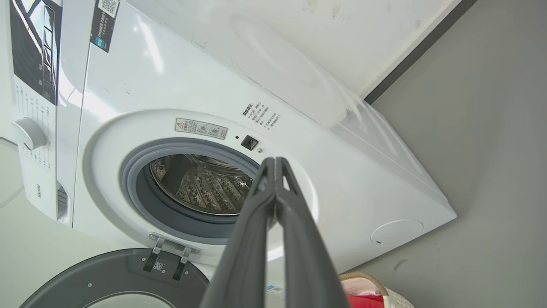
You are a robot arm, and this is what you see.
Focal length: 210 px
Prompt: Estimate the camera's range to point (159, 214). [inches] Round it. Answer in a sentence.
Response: Point (159, 214) appears at a camera distance of 21 inches.

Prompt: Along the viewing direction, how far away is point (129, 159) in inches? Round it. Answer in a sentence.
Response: Along the camera's viewing axis, point (129, 159) is 15 inches out.

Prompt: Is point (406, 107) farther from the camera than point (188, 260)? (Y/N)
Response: Y

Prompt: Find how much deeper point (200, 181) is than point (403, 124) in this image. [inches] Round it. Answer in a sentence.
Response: The camera's distance to point (200, 181) is greater than its distance to point (403, 124) by 4 inches.

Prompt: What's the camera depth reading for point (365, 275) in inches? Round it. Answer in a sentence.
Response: The distance from the camera to point (365, 275) is 17 inches.

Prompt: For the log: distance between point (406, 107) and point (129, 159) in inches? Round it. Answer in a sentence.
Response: Point (129, 159) lies at a distance from point (406, 107) of about 33 inches.

